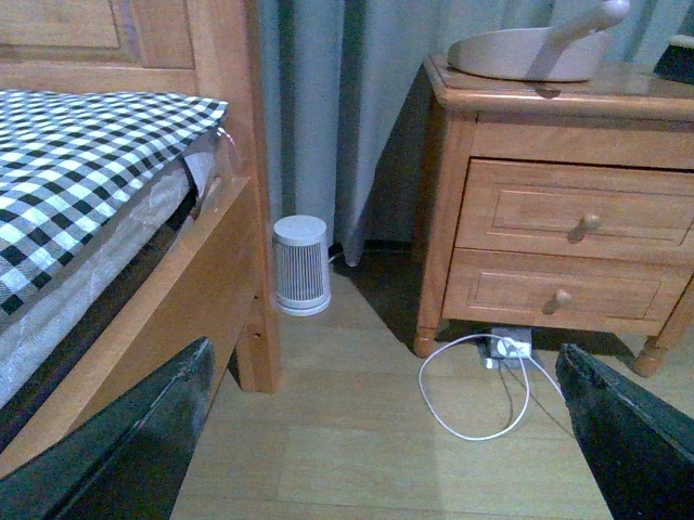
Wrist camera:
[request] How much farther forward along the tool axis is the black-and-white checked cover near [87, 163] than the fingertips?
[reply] around 20 cm
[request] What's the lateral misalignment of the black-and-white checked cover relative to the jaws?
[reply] 18 cm left
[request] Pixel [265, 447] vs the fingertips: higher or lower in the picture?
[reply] lower
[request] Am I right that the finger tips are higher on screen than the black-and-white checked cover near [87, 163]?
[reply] no
